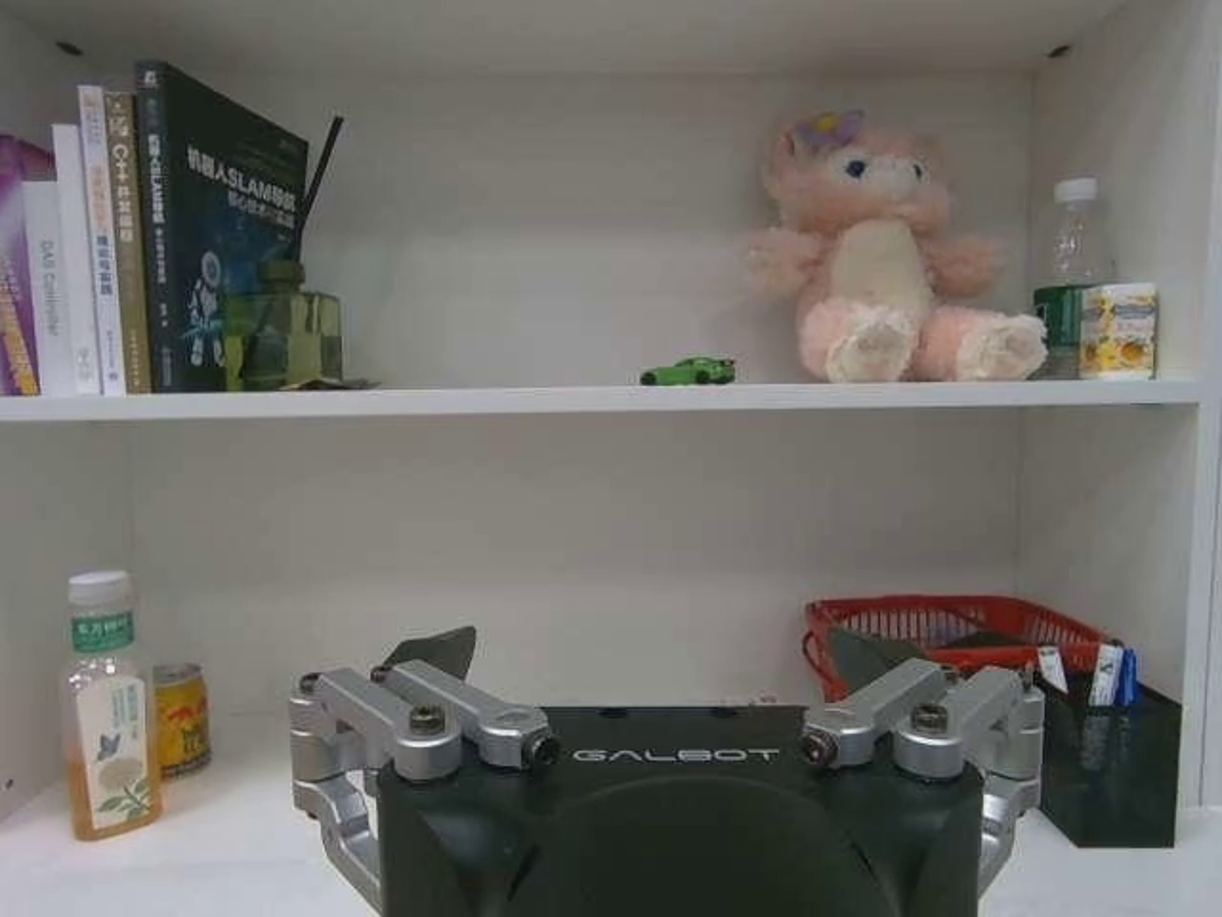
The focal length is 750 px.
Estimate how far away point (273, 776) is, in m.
0.675
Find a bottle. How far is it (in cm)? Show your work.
Location: (107, 688)
Endpoints: (97, 571), (117, 834)
Apparent span = √((117 − 97)² + (834 − 571)²) = 264 px
True span ≈ 20.6 cm
Depth = focal length × true span / apparent span = 750 × 20.6 / 264 = 58.5 cm
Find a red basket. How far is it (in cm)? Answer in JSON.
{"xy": [930, 621], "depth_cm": 81.6}
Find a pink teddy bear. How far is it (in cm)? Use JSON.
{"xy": [867, 262], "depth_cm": 67.4}
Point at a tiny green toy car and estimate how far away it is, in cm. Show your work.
Location: (697, 371)
Endpoints: (646, 371), (734, 371)
Apparent span = 734 − 646 = 88 px
True span ≈ 7.5 cm
Depth = focal length × true span / apparent span = 750 × 7.5 / 88 = 63.9 cm
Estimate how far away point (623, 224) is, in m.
0.778
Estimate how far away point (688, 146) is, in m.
0.772
